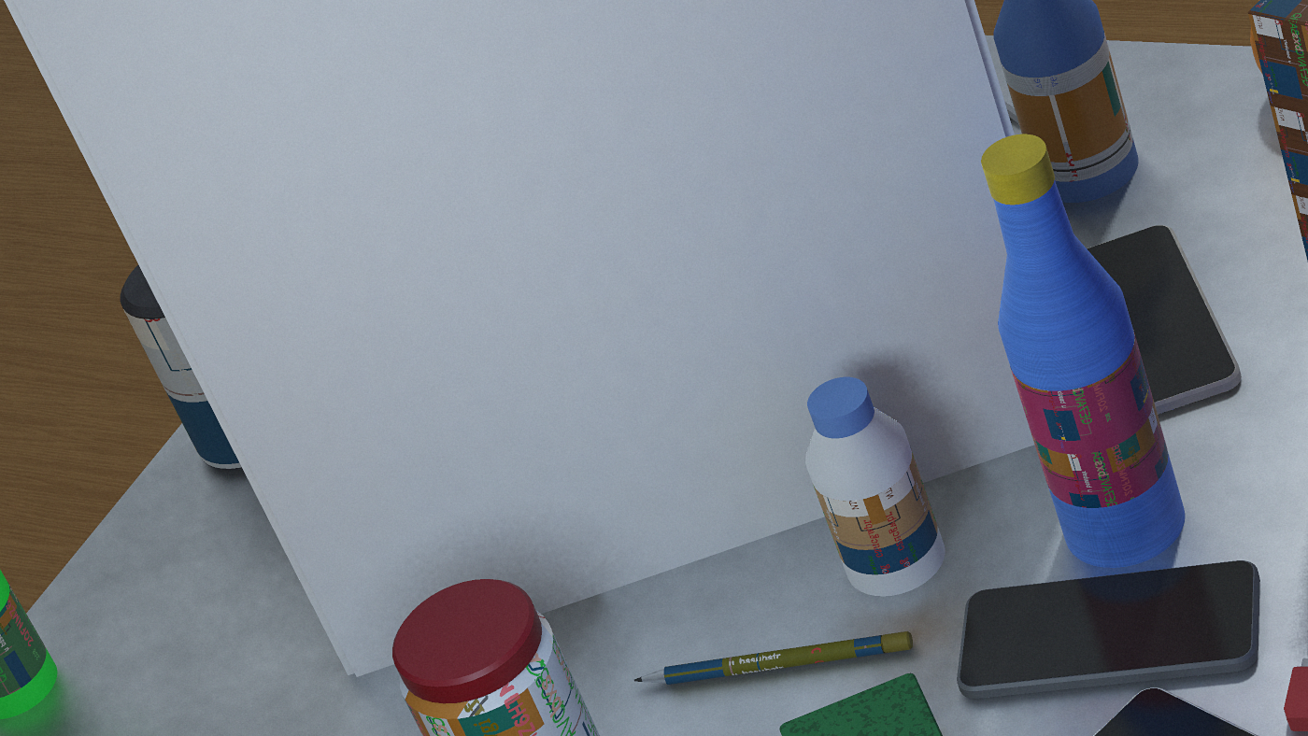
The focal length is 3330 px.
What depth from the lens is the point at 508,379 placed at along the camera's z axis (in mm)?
1631

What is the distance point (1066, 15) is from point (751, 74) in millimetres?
298

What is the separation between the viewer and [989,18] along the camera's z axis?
136.55 inches

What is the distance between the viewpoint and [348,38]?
150.9 centimetres

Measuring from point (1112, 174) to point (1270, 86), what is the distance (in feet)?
0.88

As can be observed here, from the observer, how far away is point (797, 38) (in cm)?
154.3

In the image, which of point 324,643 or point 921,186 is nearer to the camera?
point 921,186

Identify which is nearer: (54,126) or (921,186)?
(921,186)

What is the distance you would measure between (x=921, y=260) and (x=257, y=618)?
424mm

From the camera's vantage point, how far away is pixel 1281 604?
5.124ft

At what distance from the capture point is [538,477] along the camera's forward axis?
5.476 feet

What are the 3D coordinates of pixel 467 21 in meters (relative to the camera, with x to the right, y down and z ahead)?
(-0.085, -0.157, 1.512)

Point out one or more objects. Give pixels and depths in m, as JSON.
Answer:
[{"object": "bottle", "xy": [1078, 372], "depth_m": 1.539}, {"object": "phone", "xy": [1110, 629], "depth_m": 1.572}]

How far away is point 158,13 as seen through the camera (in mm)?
1487

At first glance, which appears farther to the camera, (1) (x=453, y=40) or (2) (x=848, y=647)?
(2) (x=848, y=647)

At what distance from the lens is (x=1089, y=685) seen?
155.6 cm

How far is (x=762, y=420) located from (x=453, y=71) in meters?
0.26

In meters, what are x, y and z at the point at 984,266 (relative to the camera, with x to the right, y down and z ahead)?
(0.162, -0.050, 1.634)
